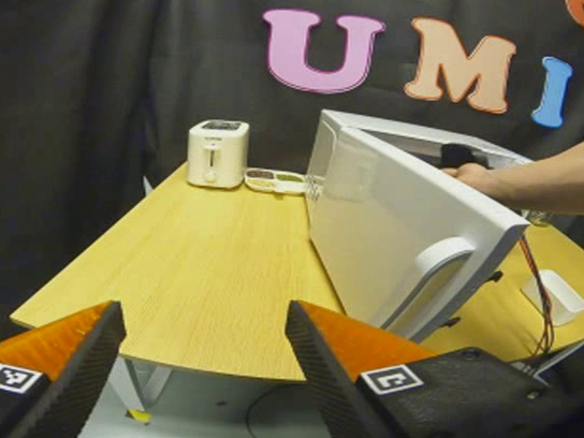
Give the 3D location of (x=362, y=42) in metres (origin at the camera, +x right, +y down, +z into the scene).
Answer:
(0.208, -0.497, 0.765)

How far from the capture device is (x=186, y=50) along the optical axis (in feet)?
2.458

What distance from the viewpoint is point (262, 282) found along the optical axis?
45.7cm

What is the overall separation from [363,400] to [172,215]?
580mm

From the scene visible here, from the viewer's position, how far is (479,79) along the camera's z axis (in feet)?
2.675

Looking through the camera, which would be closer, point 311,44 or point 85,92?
point 85,92

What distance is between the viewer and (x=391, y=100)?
0.844m

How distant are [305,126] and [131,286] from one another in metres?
0.661

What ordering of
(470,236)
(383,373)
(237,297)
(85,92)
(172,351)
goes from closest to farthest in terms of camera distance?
(383,373)
(470,236)
(172,351)
(237,297)
(85,92)

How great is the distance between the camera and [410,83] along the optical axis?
82.0 centimetres

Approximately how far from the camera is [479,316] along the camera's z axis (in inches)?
17.81

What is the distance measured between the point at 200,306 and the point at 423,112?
2.636 ft

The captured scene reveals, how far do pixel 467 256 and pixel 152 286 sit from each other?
35.1 centimetres

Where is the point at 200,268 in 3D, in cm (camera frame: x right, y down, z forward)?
(-12.4, 8.0, 46.0)

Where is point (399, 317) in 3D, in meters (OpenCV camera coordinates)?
(0.090, 0.089, 0.258)

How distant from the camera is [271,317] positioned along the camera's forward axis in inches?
15.45

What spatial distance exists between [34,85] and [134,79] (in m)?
0.329

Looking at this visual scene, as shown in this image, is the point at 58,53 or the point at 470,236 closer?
the point at 470,236

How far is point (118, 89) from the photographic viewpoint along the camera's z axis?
2.254 ft

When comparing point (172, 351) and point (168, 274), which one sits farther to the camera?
point (168, 274)

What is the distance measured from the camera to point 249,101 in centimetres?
83.8

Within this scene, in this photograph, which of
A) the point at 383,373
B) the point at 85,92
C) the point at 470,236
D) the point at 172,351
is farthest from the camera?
the point at 85,92

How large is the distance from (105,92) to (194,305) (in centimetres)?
60.7
